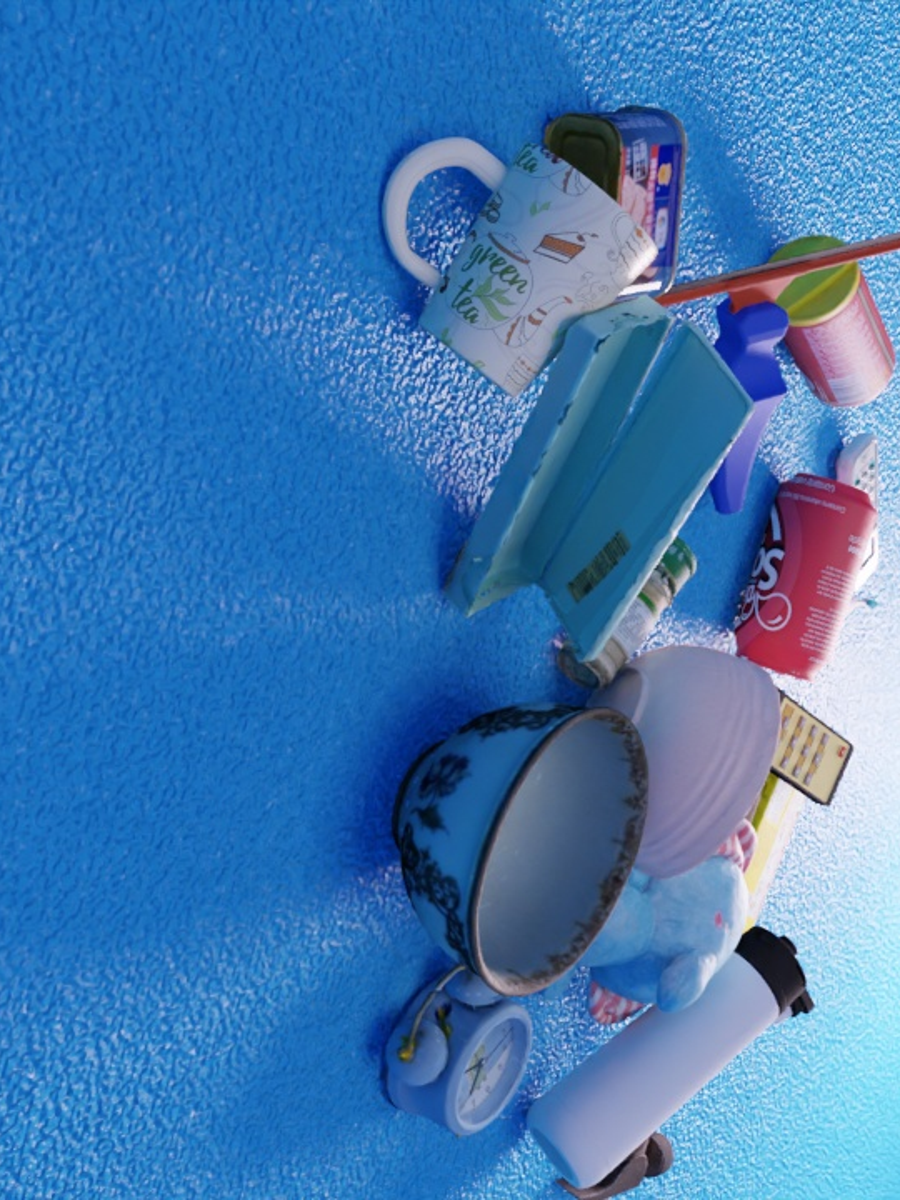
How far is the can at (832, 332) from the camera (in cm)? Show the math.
Opposite edges: (797, 238), (864, 404)
Real span across the view ≈ 12.2 cm
Span in the image = √((864 - 797)² + (404 - 238)²) = 179 px
Focal length ≈ 1530 px
Distance from the camera = focal length · real span / span in the image = 1530 · 12.2 / 179 = 104.3 cm
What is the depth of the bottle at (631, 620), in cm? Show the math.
Opposite edges: (568, 678), (697, 561)
Real span across the view ≈ 10.7 cm
Span in the image = √((697 - 568)² + (678 - 561)²) = 174 px
Distance from the camera = focal length · real span / span in the image = 1530 · 10.7 / 174 = 94.1 cm
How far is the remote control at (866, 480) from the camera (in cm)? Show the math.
Opposite edges: (853, 436), (858, 593)
Real span across the view ≈ 12.7 cm
Span in the image = √((858 - 853)² + (593 - 436)²) = 157 px
Distance from the camera = focal length · real span / span in the image = 1530 · 12.7 / 157 = 123.8 cm
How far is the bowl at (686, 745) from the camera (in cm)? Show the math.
Opposite edges: (674, 646), (674, 876)
Real span across the view ≈ 14.1 cm
Span in the image = 876 - 646 = 230 px
Distance from the camera = focal length · real span / span in the image = 1530 · 14.1 / 230 = 93.8 cm
